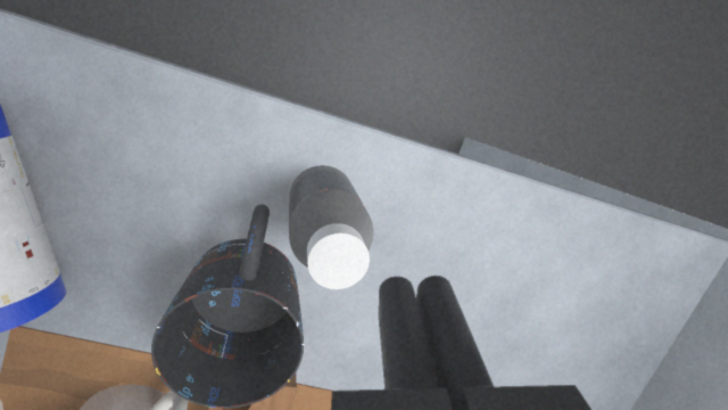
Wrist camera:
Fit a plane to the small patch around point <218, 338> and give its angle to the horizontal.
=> Approx. 87°
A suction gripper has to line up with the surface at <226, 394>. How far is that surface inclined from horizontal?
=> Approx. 89°
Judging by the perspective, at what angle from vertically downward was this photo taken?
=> Approx. 22°
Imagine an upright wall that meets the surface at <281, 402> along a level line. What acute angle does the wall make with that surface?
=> Approx. 90°
